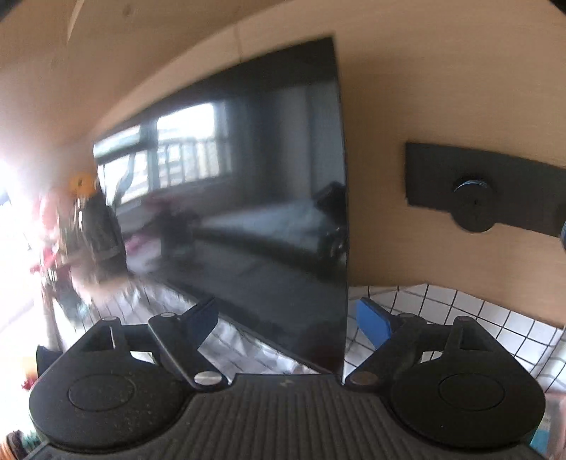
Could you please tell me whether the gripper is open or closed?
It is open.
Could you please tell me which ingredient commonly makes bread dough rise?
Yeast
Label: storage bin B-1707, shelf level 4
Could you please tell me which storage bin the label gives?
Bin B-1707
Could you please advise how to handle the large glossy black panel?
Gently, avoiding scratches and smudges.
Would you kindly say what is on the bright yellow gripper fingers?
The gripper fingers are actually black, not yellow.
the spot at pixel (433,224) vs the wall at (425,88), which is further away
The farther one is the spot at pixel (433,224).
